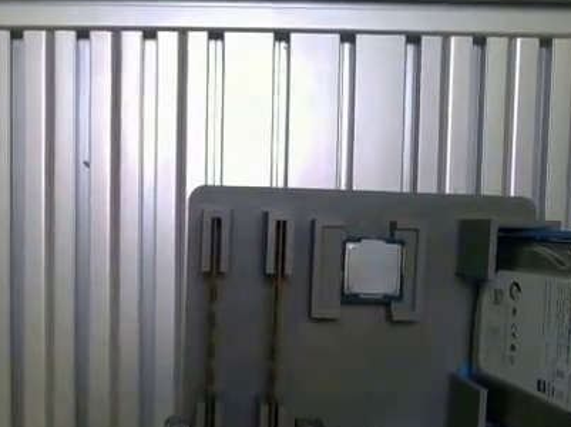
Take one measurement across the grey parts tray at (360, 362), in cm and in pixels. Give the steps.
Actual size ≈ 16.9 cm
Edges: (186, 340), (469, 350)
Apparent size = √((469 − 186)² + (350 − 340)²) = 283 px
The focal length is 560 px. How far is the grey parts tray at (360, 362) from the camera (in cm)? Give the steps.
Depth = focal length × actual size / apparent size = 560 × 16.9 / 283 = 33.4 cm
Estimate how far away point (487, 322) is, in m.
0.314
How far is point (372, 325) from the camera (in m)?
0.335
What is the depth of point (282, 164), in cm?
33.6
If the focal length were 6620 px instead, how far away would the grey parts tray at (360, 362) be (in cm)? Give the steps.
Depth = focal length × actual size / apparent size = 6620 × 16.9 / 283 = 395.3 cm
